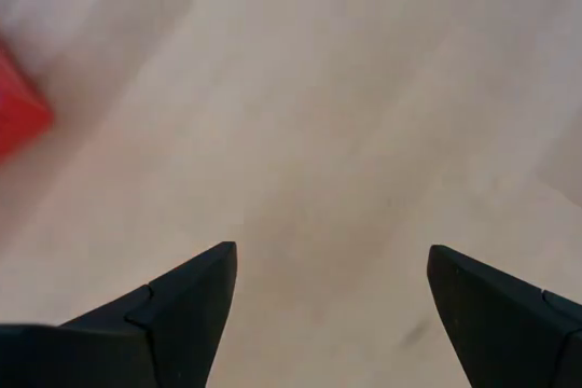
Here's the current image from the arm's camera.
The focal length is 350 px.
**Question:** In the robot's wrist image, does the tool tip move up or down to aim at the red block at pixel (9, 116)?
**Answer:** Up

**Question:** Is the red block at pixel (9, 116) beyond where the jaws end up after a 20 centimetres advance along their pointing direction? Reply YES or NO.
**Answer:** NO

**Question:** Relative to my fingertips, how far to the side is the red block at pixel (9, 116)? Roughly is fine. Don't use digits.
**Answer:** Left seventeen centimetres

